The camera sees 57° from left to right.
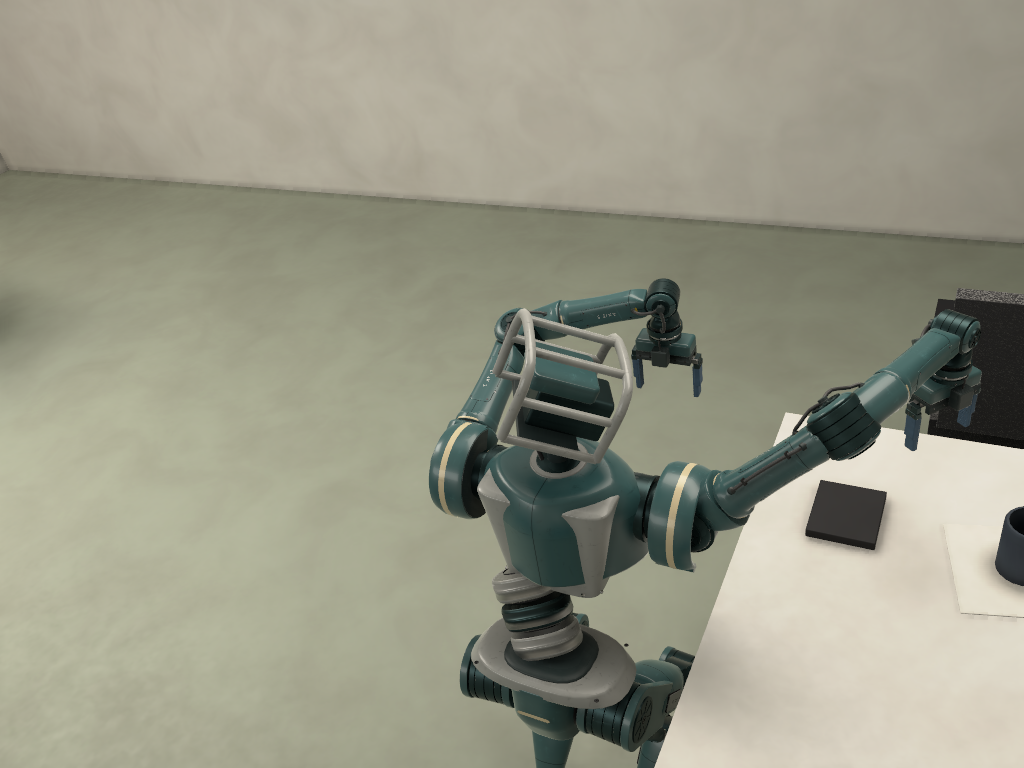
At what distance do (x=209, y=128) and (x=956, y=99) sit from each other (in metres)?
4.113

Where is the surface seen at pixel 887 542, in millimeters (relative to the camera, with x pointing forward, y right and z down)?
(1804, 723, 305)

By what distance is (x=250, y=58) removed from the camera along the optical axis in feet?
17.124

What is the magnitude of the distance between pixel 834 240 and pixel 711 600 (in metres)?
2.186

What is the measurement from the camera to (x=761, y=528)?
1881 millimetres

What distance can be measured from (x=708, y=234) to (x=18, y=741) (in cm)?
343.3

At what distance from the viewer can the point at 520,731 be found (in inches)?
97.33

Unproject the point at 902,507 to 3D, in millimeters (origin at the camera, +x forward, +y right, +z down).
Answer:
(1870, 780, 247)

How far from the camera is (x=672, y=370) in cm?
364.9

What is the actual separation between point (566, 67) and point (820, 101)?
117.9cm

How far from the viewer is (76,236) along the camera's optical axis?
5.610 metres

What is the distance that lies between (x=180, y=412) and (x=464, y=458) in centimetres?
258.9

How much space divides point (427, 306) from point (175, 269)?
63.48 inches

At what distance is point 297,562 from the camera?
3105mm

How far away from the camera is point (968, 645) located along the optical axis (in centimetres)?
159.7

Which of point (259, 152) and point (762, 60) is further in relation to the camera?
point (259, 152)

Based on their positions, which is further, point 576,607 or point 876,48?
point 876,48

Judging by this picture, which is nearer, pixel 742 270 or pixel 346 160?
pixel 742 270

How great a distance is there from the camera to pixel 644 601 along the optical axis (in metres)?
2.758

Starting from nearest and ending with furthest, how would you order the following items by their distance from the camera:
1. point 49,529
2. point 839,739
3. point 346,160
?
point 839,739, point 49,529, point 346,160

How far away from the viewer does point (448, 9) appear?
4517 millimetres

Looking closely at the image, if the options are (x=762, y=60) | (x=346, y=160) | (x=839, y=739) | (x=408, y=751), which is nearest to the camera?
(x=839, y=739)

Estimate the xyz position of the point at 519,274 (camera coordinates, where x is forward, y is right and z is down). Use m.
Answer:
(4.438, 0.036, -0.519)
